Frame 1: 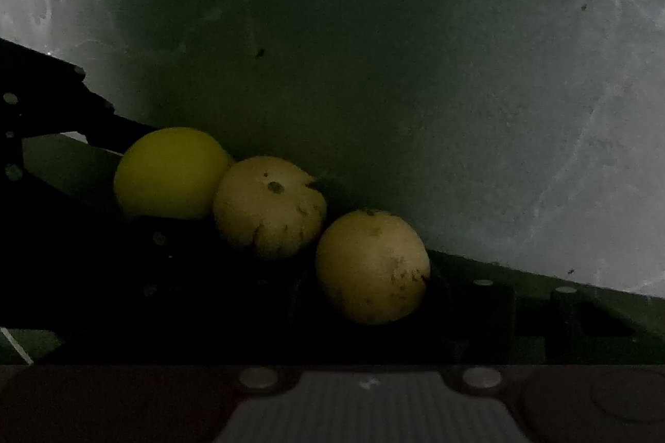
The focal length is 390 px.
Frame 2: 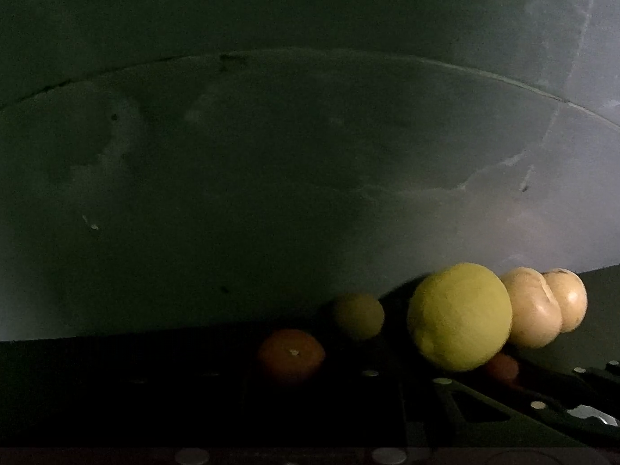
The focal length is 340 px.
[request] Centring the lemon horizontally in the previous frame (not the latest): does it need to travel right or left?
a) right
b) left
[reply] a
